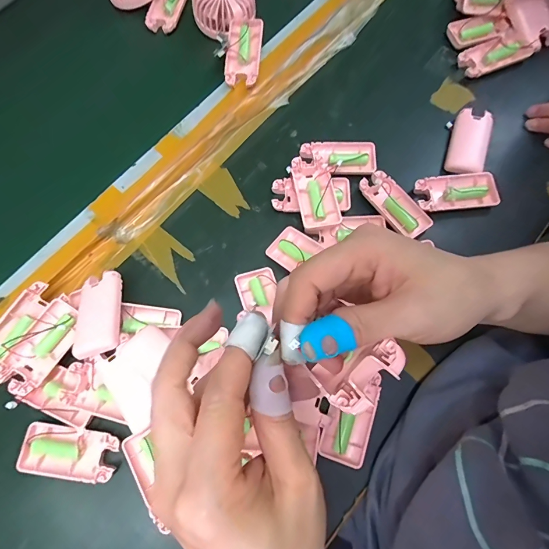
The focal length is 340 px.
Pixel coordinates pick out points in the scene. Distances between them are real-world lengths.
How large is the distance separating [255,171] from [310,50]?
19.6 centimetres

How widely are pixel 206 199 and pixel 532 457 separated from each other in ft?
1.309

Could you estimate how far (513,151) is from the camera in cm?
44.0

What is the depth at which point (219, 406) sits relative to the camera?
0.143 metres

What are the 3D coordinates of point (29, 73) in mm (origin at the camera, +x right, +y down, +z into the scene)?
(-377, -309, 527)

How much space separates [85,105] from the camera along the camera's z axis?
0.559 m

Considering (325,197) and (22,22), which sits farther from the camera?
(22,22)

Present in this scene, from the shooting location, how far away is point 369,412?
350 millimetres

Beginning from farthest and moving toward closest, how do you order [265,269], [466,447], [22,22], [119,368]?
[22,22]
[265,269]
[119,368]
[466,447]

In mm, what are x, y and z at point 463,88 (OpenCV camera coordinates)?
(259, -255, 470)

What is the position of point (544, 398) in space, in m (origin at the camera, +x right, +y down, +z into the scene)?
(0.191, 0.088, 0.243)

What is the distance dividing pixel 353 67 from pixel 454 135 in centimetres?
17.5

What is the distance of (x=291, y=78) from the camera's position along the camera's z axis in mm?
481

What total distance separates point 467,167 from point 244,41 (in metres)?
0.332

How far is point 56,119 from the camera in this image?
0.553 m

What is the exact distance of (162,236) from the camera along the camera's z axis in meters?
0.425

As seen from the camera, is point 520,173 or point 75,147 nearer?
point 520,173

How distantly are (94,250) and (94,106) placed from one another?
29.7 cm

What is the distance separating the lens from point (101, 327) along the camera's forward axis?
13.26 inches

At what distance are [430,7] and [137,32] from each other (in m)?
0.437

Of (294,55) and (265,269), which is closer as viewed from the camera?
(265,269)

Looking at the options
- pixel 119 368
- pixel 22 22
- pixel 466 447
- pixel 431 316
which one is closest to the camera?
pixel 431 316

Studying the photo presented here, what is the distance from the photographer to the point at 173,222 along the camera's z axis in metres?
0.432
